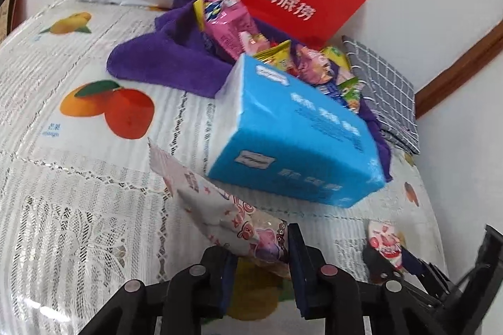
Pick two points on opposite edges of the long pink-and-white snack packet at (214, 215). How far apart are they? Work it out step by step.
True span ≈ 2.1 cm
Endpoints: (203, 234), (228, 193)
Apparent span = √((228 − 203)² + (234 − 193)²) = 48 px
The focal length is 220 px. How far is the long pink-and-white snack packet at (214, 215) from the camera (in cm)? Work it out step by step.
Depth = focal length × true span ÷ apparent span = 220 × 2.1 ÷ 48 = 9.6 cm
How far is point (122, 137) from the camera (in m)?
0.126
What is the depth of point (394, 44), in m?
0.423
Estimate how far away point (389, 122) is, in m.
0.392
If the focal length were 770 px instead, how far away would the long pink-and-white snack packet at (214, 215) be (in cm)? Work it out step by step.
Depth = focal length × true span ÷ apparent span = 770 × 2.1 ÷ 48 = 33.7 cm
